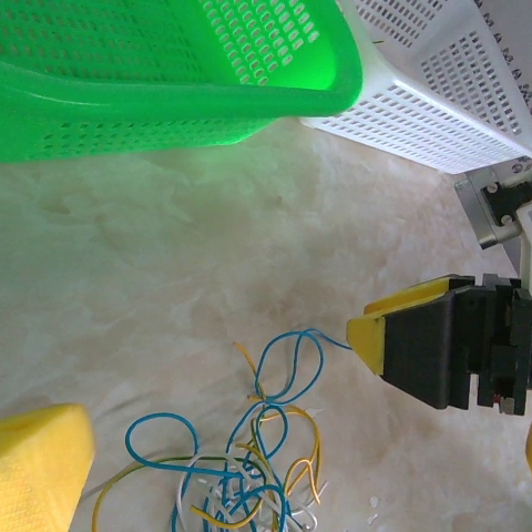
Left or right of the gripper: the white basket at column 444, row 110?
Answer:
right
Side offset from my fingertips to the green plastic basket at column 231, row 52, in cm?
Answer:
left by 6.0
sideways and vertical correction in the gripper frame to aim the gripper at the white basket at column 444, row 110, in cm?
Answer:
right by 10.7 / up by 3.4
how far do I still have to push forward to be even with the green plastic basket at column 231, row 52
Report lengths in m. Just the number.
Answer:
0.294
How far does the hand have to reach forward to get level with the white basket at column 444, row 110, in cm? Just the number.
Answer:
29.8
